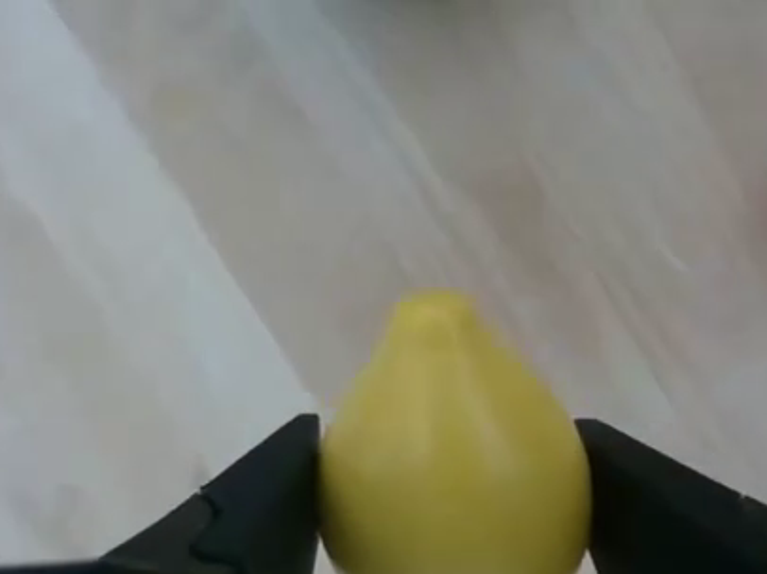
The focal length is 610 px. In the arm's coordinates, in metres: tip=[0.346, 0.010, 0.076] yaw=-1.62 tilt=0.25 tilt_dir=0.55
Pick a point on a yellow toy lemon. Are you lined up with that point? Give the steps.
Yellow toy lemon: at (454, 471)
Going straight down, the gripper lands at: (461, 451)
Offset right in the image ≈ 0.000 m
Offset up in the image ≈ 0.006 m (measured in the arm's xy plane; from this camera angle, the point appears below the landing spot)
Image right, in the arm's axes = (cos(yaw), sin(yaw)) = (cos(-1.62), sin(-1.62)) = (-0.049, -0.999)
Image up, in the arm's axes = (-sin(yaw), cos(yaw)) = (0.999, -0.049)
Move = offset right * image right + offset up * image up = 0.000 * (-0.049, -0.999) + 0.006 * (0.999, -0.049) = (0.006, 0.000) m
Goal = tip + move = (0.346, 0.010) + (0.006, 0.000) = (0.352, 0.010) m
Distance to move = sqrt(0.006^2 + 0.000^2) = 0.006 m
Lined up (within 0.02 m)? 0.006 < 0.02, so yes
